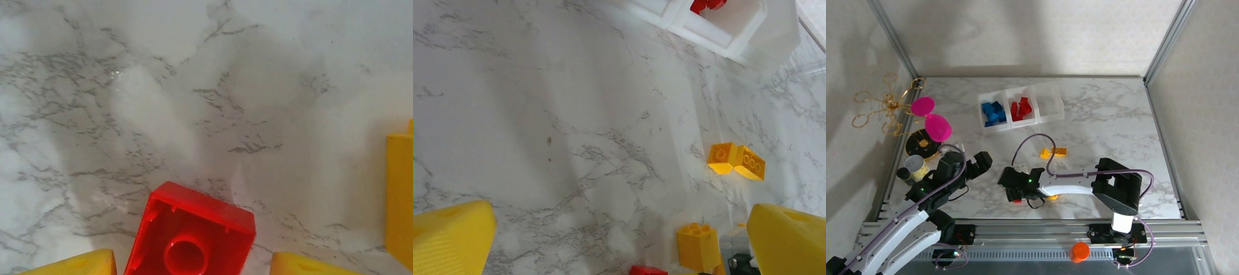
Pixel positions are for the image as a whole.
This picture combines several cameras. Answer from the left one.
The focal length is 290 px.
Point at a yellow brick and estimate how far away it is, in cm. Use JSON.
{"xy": [406, 197], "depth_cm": 8.1}
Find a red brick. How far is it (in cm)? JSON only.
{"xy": [192, 263], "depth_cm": 8.4}
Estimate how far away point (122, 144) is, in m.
0.106
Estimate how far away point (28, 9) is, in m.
0.107
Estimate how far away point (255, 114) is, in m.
0.097
